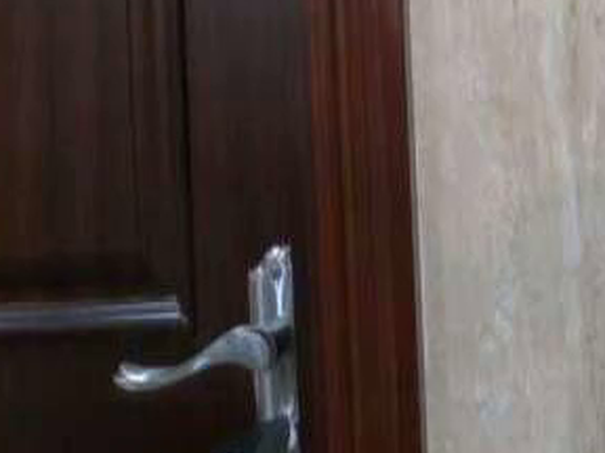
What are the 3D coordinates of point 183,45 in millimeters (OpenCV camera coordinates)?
(-87, -103, 538)

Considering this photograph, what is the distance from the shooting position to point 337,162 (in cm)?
38.2

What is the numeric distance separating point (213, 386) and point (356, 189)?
0.709 feet

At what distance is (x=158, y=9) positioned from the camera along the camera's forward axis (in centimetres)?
54.4

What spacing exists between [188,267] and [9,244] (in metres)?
0.157

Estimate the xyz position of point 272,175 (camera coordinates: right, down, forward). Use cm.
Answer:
(-2.0, -2.9, 51.7)

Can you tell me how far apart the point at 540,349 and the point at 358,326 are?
0.102 m

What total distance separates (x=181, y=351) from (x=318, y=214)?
7.93 inches

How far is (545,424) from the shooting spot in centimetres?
36.7

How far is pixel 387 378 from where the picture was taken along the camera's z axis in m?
0.369

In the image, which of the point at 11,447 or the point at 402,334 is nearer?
the point at 402,334

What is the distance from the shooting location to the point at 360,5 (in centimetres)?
37.3

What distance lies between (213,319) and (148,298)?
55mm

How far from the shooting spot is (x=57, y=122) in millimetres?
577

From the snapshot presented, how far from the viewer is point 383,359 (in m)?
0.370

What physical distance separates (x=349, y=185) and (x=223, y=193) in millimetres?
174

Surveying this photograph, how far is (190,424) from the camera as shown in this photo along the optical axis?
0.548 meters

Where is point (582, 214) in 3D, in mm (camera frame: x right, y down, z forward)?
(153, -5, 355)

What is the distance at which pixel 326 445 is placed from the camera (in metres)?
0.389

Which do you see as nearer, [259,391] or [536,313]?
[536,313]

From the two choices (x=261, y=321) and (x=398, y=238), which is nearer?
(x=398, y=238)
